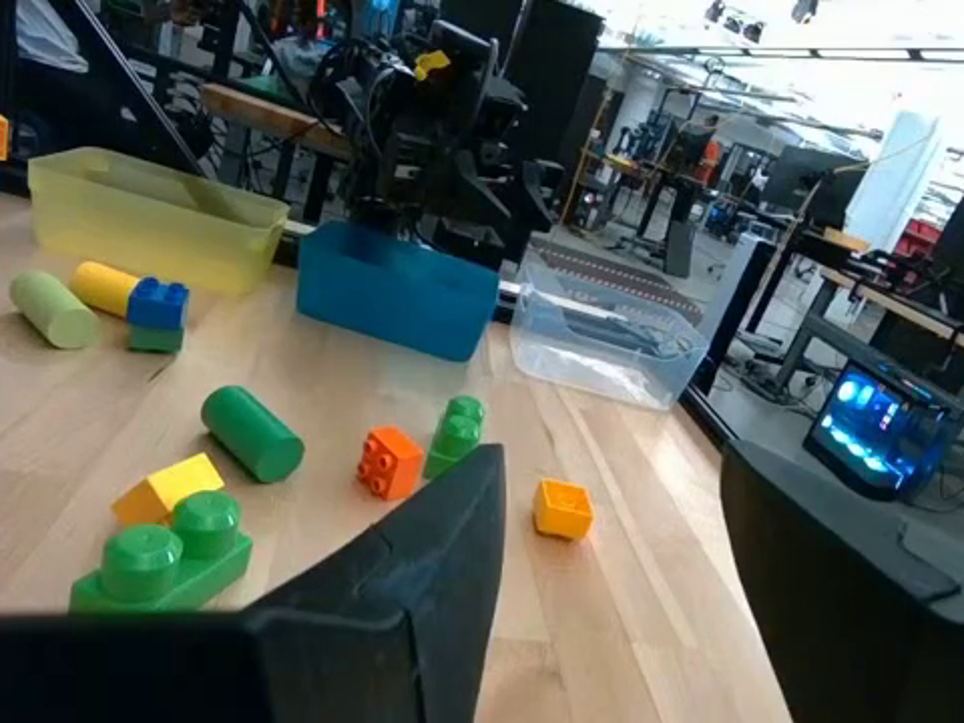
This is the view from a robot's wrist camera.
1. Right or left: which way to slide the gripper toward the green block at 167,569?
left
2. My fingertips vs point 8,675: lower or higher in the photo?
higher
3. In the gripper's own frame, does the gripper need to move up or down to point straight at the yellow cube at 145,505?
down
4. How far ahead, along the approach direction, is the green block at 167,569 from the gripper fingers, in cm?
approximately 11.0 centimeters
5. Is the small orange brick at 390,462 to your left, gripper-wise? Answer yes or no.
yes
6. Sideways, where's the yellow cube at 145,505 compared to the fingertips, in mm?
left: 187 millimeters
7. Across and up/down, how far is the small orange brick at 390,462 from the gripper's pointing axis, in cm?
left: 10.1 centimeters; down: 13.3 centimeters
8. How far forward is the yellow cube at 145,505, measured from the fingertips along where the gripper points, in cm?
approximately 15.0 centimeters
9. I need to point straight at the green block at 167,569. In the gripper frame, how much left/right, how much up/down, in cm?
left: 15.6 centimeters; down: 10.7 centimeters
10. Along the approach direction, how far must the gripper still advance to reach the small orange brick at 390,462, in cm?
approximately 24.0 centimeters
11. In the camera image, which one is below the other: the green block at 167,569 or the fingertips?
the green block at 167,569
